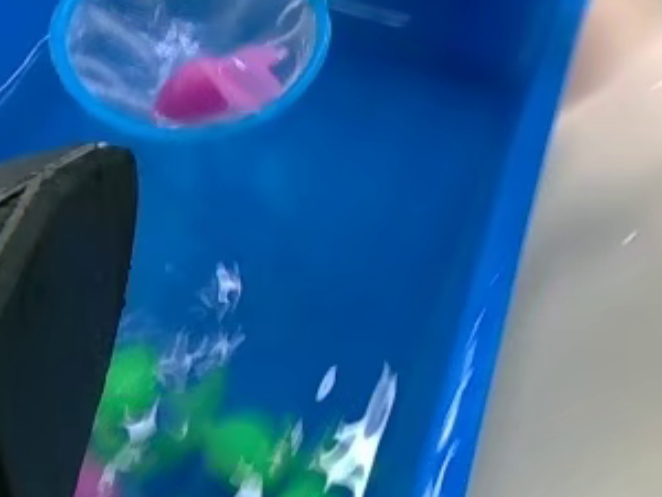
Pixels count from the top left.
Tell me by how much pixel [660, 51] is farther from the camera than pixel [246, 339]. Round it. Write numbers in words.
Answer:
seven inches
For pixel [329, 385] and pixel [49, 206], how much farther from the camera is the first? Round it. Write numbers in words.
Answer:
seven inches
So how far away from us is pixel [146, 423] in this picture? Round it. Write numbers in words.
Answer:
nine inches
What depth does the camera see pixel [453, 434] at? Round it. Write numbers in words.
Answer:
seven inches
